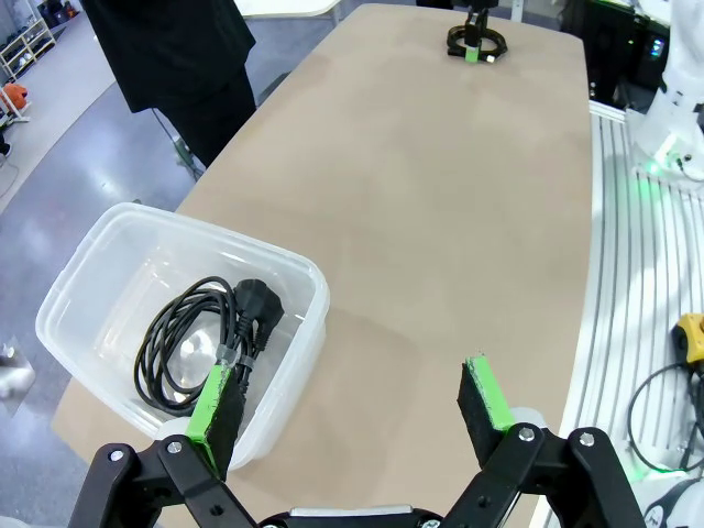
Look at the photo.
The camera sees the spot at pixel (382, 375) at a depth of 42 centimeters.
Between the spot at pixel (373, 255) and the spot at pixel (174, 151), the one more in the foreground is the spot at pixel (373, 255).
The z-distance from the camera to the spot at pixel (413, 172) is 57 centimeters.
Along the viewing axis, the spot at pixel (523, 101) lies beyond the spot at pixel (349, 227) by 11 centimeters.
